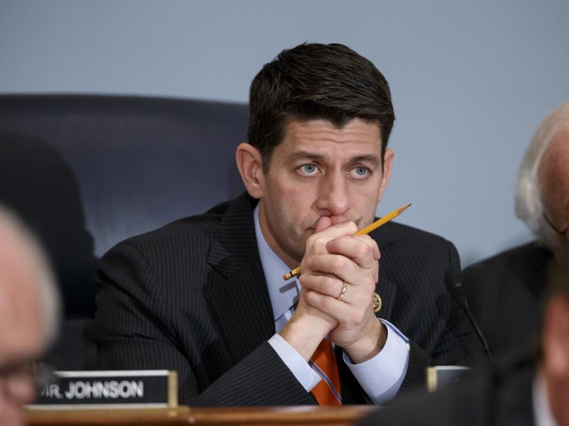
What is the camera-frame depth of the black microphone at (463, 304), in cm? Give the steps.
Edge pixels: (452, 270), (485, 356)
True size across the line of sight ≈ 9.9 cm
Apparent size = √((485 - 452)² + (356 - 270)²) = 92 px
Focal length ≈ 4590 px
Depth = focal length · true size / apparent size = 4590 · 9.9 / 92 = 493.9 cm
